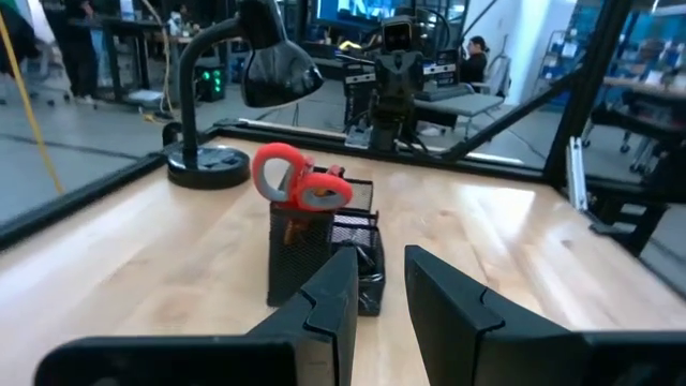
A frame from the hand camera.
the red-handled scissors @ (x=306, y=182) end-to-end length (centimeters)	7
